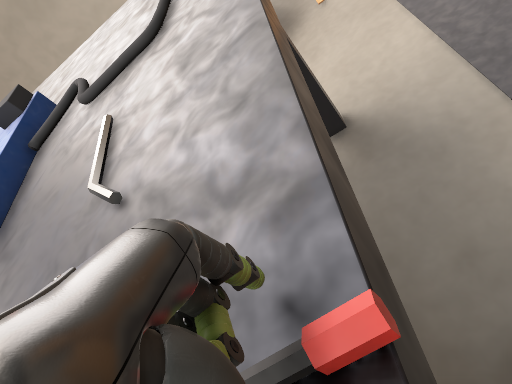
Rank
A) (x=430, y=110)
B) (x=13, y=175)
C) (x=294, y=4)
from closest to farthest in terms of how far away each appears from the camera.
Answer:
(x=13, y=175) < (x=430, y=110) < (x=294, y=4)

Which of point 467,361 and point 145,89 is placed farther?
point 467,361

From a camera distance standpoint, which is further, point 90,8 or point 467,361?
point 90,8

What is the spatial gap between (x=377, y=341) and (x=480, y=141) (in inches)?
46.84

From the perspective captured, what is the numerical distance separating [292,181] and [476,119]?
1167 millimetres

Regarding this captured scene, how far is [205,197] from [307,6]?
237.7cm

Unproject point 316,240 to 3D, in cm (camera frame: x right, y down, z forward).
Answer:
(3.8, 3.1, 23.1)

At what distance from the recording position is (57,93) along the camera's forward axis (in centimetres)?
108.7

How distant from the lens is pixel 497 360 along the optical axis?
827 millimetres

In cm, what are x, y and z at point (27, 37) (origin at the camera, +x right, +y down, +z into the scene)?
(-320.0, -216.4, 512.6)

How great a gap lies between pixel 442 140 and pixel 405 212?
0.286m

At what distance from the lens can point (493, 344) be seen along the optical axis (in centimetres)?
84.7

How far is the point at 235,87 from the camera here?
41.3 cm

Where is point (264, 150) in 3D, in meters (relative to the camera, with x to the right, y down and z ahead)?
(0.007, -0.036, 0.315)

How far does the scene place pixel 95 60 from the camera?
3.311ft

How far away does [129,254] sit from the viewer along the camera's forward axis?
0.109m

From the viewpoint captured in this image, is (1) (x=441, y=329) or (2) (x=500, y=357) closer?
(2) (x=500, y=357)

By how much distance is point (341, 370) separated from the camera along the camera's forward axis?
17.9 centimetres

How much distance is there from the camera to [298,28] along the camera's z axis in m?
2.261

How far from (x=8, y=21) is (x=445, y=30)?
18.498 ft

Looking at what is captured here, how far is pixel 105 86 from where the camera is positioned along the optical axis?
0.759m

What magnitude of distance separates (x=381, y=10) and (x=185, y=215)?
1899 millimetres

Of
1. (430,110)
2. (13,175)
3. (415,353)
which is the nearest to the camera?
(415,353)
